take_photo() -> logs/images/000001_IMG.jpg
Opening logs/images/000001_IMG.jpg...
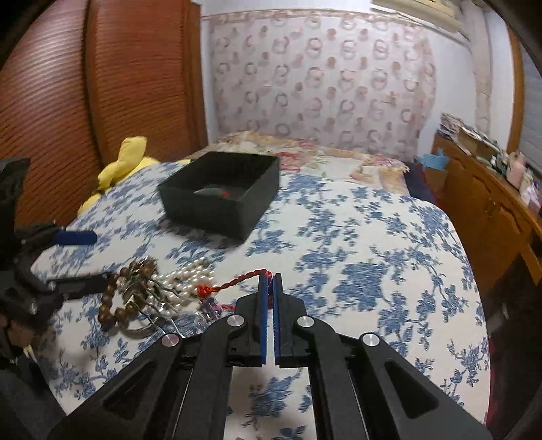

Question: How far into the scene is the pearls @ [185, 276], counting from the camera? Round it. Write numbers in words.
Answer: Twenty centimetres

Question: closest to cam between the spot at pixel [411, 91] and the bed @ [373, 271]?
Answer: The bed @ [373, 271]

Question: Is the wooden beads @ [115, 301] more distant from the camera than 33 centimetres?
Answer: Nope

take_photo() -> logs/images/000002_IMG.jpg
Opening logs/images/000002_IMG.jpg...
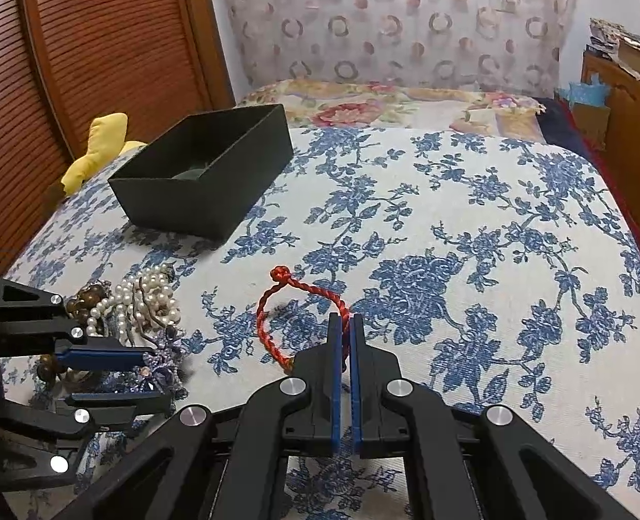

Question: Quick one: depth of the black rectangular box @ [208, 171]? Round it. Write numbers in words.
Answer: Twenty centimetres

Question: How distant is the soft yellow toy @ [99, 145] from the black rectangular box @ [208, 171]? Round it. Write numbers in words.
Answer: Sixty-four centimetres

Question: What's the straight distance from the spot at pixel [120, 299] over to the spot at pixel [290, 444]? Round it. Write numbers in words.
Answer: Twenty centimetres

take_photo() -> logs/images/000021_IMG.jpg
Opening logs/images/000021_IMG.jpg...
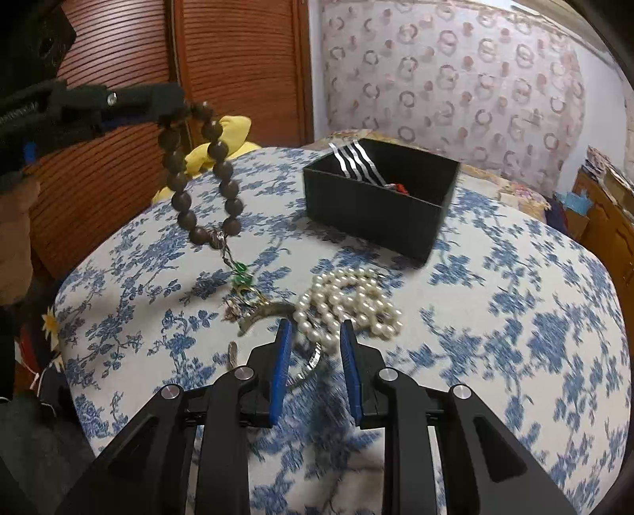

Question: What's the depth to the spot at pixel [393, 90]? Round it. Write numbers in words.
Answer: One hundred fifty-seven centimetres

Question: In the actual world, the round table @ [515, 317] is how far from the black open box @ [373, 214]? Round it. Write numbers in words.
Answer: Fifteen centimetres

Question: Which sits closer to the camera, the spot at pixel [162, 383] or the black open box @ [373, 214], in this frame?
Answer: The spot at pixel [162, 383]

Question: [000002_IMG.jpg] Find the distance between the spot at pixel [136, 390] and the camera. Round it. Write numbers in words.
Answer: Fifteen centimetres

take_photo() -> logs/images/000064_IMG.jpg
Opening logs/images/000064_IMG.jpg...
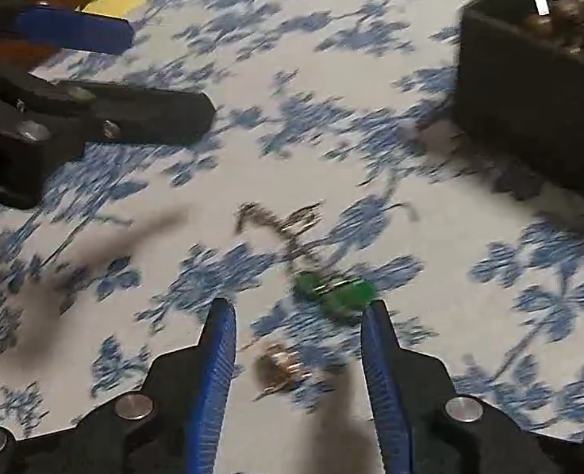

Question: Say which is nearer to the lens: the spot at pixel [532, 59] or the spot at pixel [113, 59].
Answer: The spot at pixel [532, 59]

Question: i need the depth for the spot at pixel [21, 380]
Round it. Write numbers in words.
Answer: Fifteen centimetres

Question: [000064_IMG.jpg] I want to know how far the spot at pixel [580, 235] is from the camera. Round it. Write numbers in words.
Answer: Sixteen centimetres

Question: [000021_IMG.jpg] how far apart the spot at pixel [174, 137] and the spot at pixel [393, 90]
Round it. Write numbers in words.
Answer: Two hundred fifteen centimetres

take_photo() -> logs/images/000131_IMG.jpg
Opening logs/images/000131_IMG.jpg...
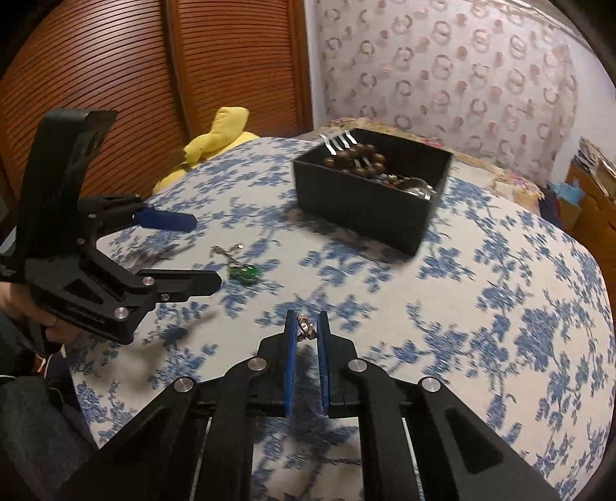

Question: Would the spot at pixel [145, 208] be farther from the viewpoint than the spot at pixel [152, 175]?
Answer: Nope

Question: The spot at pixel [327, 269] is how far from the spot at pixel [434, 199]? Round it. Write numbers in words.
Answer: Ten centimetres

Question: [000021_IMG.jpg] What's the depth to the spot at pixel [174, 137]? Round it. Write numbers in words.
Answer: Eleven centimetres

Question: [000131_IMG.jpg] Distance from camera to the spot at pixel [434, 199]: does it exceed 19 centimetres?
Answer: Nope

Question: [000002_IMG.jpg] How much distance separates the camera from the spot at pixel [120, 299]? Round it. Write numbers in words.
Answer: Twenty centimetres

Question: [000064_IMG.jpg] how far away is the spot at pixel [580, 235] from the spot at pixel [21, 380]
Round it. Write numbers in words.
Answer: Twenty-one centimetres

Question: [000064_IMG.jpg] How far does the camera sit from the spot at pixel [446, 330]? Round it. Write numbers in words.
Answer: Fifteen centimetres

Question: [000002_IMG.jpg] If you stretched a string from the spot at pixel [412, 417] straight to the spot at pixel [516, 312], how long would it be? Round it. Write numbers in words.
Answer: Twelve centimetres

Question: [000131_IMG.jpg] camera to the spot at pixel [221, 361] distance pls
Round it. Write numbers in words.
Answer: Fourteen centimetres

